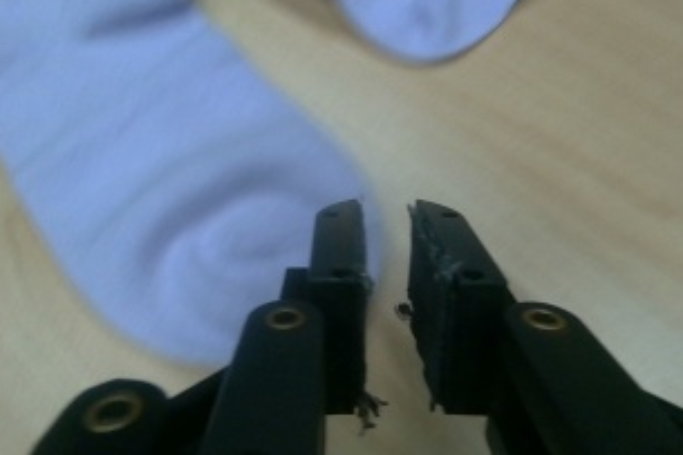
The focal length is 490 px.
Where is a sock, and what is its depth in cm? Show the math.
Location: (175, 171)
Opposite edges: (39, 225), (244, 62)
Span in the image = √((244 - 39)² + (225 - 62)²) = 262 px
Real span ≈ 8.0 cm
Depth = focal length · real span / span in the image = 490 · 8.0 / 262 = 15.0 cm
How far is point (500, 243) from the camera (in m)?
0.136
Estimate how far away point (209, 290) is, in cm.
13.2
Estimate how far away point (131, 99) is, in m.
0.155
